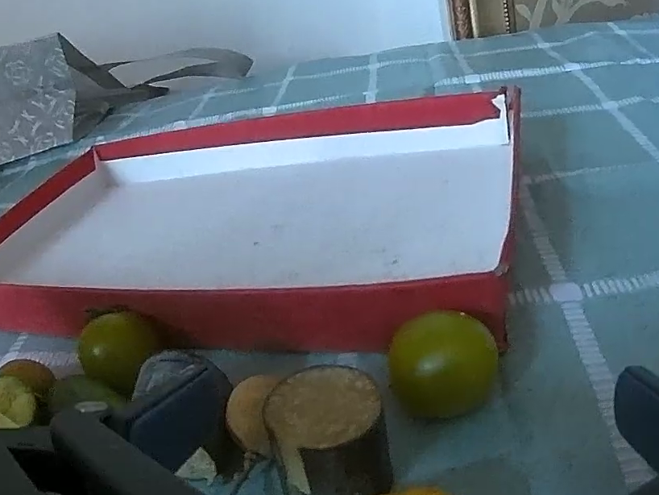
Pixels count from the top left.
Which side of the green round fruit at pixel column 445, row 351, left or right, should a spoon go if it must sit between the green round fruit at pixel column 445, row 351 and the cut brown stub at pixel column 324, row 417 in the picture?
[A] right
[B] left
-> [B] left
Seen by the camera, which item is not farther left, the cut brown stub at pixel column 324, row 417 or the green round fruit at pixel column 445, row 351?
[A] the cut brown stub
[B] the green round fruit
-> [B] the green round fruit
